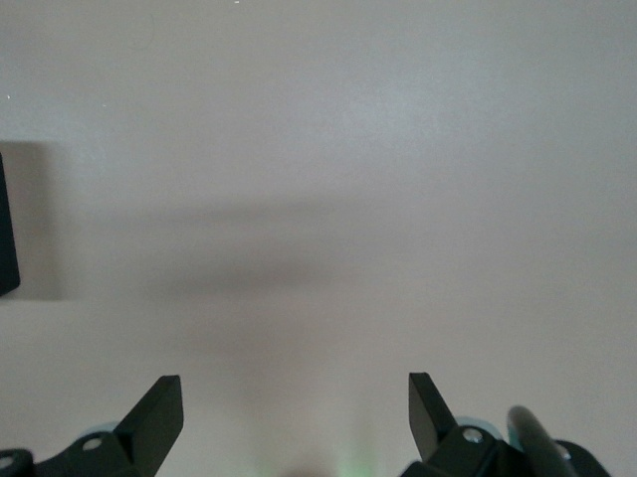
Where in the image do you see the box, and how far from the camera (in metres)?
(6, 234), 0.579 metres

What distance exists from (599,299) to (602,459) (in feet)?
0.979

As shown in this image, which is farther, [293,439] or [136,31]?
[293,439]

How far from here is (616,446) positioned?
656 mm

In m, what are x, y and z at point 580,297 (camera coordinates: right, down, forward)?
(0.408, 0.091, 0.600)

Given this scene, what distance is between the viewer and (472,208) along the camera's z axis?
1.886ft

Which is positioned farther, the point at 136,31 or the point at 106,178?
the point at 106,178

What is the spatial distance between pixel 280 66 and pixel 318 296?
0.346 meters

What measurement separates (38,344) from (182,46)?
0.542 meters

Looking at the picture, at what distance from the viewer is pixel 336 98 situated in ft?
1.792

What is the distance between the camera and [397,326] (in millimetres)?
619

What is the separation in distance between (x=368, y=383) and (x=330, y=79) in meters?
0.481

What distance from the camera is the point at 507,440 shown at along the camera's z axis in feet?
2.167

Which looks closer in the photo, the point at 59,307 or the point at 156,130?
the point at 156,130

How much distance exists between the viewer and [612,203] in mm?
567

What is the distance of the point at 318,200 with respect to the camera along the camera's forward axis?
57.8 cm

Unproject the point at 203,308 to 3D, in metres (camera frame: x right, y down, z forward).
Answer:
(-0.190, 0.111, 0.622)

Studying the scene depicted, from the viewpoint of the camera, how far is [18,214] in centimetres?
59.4
